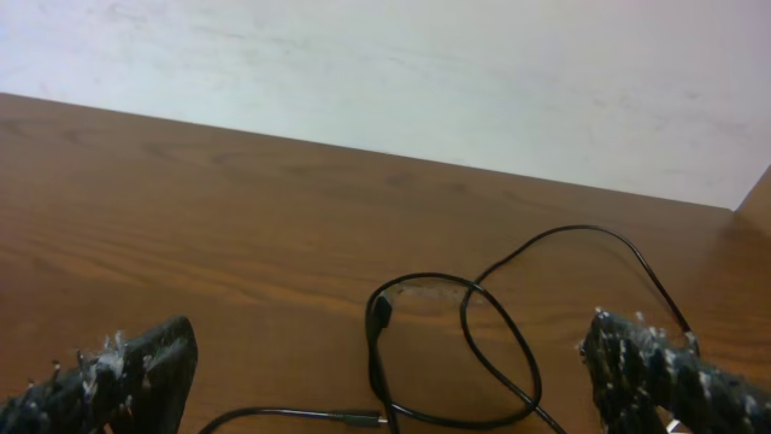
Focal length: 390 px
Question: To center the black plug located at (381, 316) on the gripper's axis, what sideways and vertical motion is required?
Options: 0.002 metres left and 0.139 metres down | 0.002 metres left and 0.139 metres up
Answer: 0.002 metres left and 0.139 metres down

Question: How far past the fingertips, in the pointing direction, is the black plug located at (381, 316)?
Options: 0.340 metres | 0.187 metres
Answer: 0.187 metres

